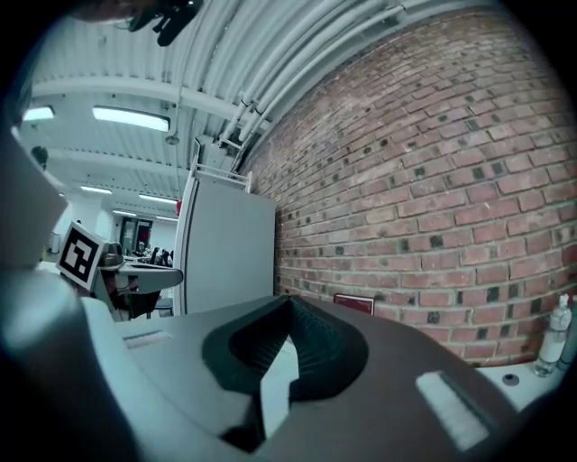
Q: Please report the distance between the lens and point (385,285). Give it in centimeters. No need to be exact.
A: 39 centimeters
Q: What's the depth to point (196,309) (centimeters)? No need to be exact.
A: 51 centimeters
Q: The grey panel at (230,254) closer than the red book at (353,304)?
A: no
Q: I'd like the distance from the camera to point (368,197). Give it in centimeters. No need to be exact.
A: 48 centimeters
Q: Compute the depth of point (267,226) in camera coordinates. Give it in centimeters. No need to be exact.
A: 83 centimeters
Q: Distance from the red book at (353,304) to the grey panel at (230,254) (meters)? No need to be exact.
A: 0.61 meters
